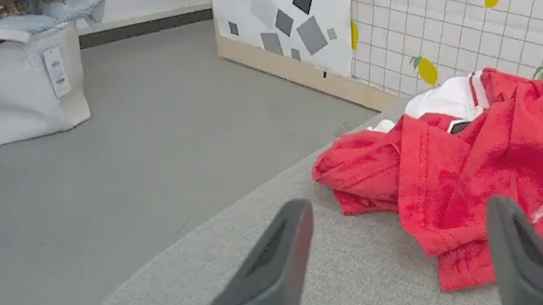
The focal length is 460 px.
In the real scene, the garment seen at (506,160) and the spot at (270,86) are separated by 1.29 metres, point to point.
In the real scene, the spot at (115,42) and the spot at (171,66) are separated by 0.38 metres, point to point.
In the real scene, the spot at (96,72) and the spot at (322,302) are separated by 1.62 metres, point to point.
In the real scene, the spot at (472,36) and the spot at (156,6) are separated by 1.38 metres, point to point.
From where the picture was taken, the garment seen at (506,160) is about 0.26 metres away.
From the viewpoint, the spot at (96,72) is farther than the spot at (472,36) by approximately 0.72 metres.
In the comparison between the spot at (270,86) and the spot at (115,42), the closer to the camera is the spot at (270,86).
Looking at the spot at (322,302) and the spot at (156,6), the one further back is the spot at (156,6).
